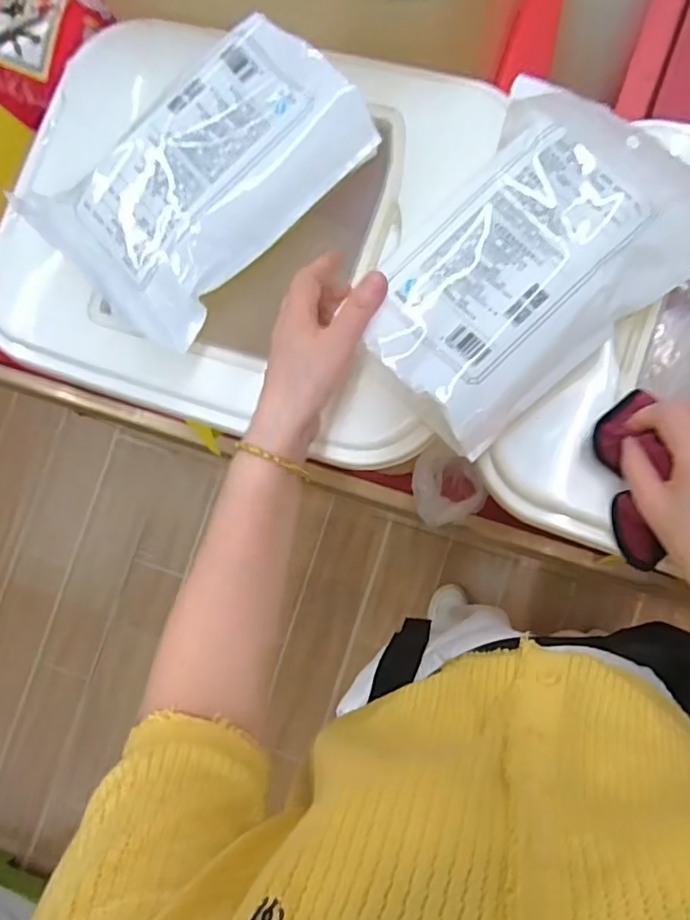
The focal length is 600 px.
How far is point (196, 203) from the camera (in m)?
0.433
